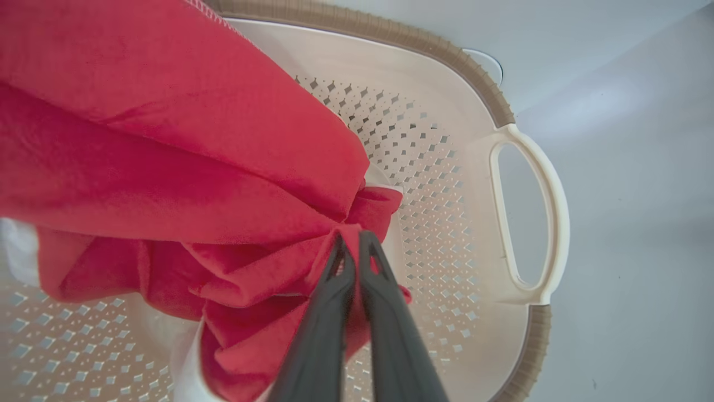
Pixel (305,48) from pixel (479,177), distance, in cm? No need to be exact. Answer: 14cm.
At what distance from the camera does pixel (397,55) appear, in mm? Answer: 169mm.
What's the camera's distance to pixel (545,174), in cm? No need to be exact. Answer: 14cm.
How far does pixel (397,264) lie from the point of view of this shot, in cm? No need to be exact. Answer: 26cm.
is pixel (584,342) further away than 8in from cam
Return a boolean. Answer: True
